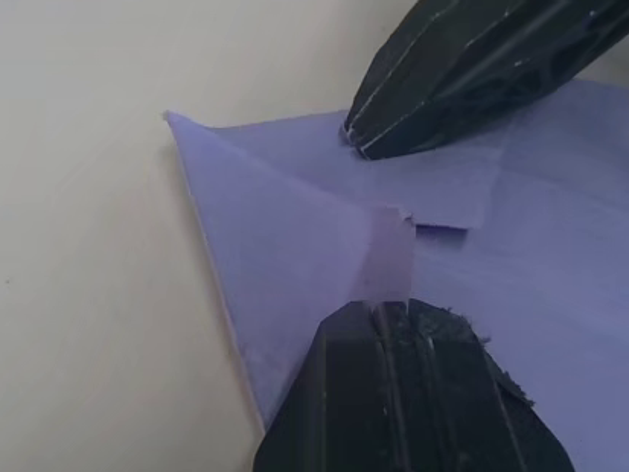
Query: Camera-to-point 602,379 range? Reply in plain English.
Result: The distance from the camera to point 602,379 is 9.8 cm.
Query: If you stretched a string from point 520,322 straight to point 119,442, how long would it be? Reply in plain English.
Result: The distance separating point 520,322 and point 119,442 is roughly 6.9 cm.
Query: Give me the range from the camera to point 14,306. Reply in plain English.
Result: The camera's distance to point 14,306 comes out to 9.8 cm.
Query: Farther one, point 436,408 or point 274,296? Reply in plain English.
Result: Out of point 436,408 and point 274,296, the one further from the camera is point 274,296.
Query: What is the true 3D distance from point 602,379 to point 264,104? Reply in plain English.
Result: The Euclidean distance from point 602,379 to point 264,104 measures 8.5 cm.
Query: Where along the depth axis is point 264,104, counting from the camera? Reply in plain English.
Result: The range from the camera to point 264,104 is 13.0 cm.
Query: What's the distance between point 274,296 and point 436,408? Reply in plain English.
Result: Measured point to point, point 274,296 and point 436,408 are 4.2 cm apart.
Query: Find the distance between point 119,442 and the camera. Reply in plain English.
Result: The camera is separated from point 119,442 by 8.7 cm.
